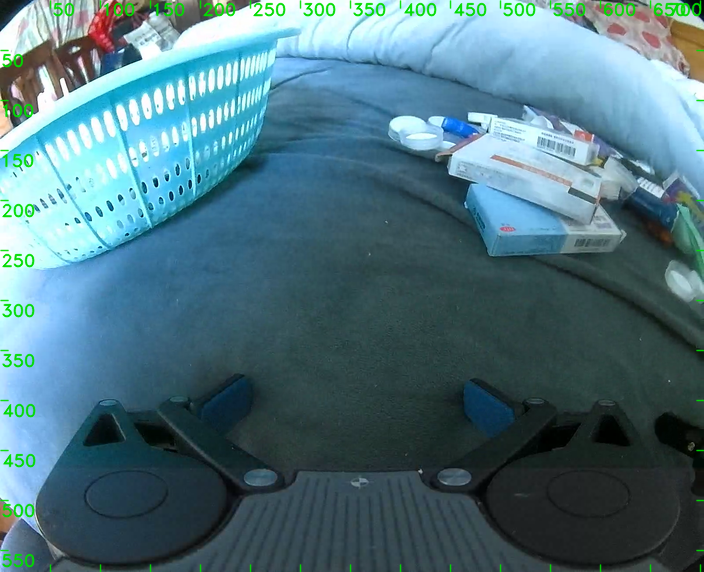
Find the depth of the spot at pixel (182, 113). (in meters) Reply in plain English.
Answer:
About 0.133 m from the camera.
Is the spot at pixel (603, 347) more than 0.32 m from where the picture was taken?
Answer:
No
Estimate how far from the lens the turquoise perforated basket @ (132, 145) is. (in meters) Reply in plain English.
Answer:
I'd say 0.124 m.
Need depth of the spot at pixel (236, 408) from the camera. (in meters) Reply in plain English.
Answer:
Roughly 0.119 m from the viewpoint.
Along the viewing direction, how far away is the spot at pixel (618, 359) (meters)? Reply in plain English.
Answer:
Close to 0.146 m.
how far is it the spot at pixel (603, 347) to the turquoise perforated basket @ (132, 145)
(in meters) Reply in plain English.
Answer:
0.280 m or so.
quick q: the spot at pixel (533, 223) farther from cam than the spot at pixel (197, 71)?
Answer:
Yes
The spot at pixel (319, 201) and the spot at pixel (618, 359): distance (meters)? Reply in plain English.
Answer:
My estimate is 0.219 m.
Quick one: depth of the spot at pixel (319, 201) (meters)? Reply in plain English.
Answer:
I'd say 0.219 m.
